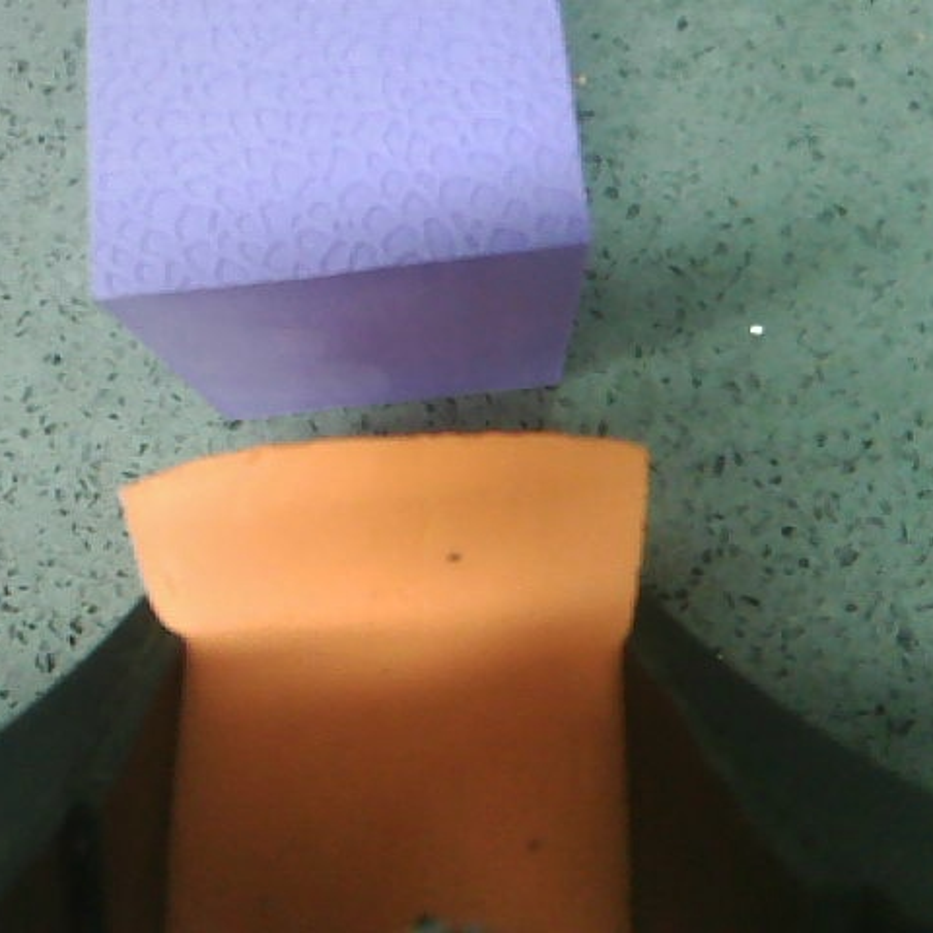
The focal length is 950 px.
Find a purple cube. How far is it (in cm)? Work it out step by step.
Position in the image: (339, 203)
Endpoints: (92, 208), (586, 208)
Span in the image = 586 − 92 = 494 px
True span ≈ 6.0 cm
Depth = focal length × true span ÷ span in the image = 950 × 6.0 ÷ 494 = 11.5 cm
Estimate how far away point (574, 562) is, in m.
0.099
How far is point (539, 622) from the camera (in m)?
0.097
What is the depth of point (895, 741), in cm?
14.7
